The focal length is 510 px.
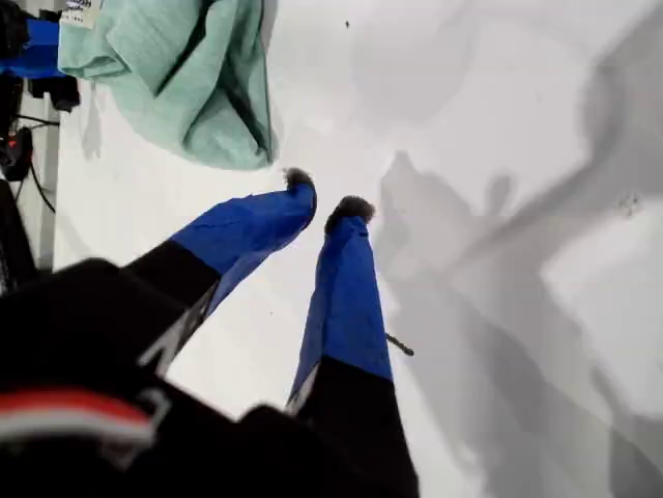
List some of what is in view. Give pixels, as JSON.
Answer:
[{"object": "tshirt", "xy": [177, 83]}]

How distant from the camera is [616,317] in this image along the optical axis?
14.1cm

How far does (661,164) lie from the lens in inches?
5.18
